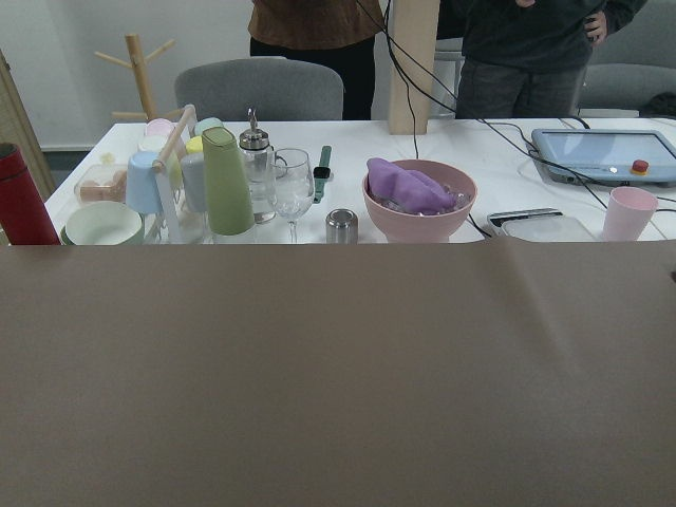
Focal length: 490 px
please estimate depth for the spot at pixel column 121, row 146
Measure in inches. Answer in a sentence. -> The distance between the lens and the spot at pixel column 121, row 146 is 46.7 in.
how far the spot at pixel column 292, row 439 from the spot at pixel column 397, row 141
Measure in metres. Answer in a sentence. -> The direct distance between the spot at pixel column 292, row 439 and the spot at pixel column 397, row 141 works out to 0.896 m.
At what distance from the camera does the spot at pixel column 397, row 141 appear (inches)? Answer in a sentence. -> The range from the camera to the spot at pixel column 397, row 141 is 47.6 in.
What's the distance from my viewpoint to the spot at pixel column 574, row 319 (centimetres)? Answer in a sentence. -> Relative to the camera, the spot at pixel column 574, row 319 sits at a depth of 58.3 cm.
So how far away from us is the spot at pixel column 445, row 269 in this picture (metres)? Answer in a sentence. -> Looking through the camera, the spot at pixel column 445, row 269 is about 0.655 m away.
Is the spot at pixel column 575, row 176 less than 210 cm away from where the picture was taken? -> Yes
